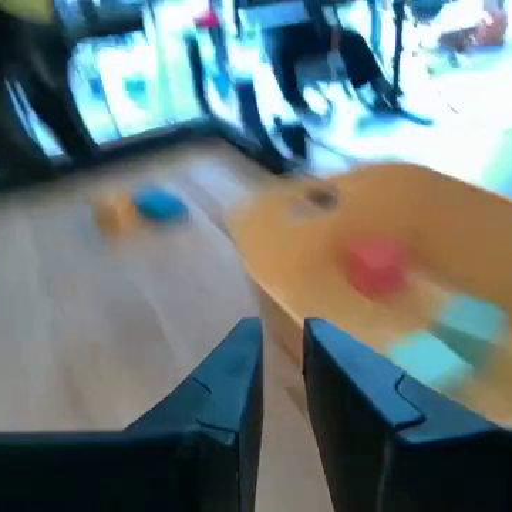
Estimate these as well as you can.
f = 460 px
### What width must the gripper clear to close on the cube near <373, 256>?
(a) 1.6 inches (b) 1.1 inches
a

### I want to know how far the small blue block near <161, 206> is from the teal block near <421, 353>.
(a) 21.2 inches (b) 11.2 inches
b

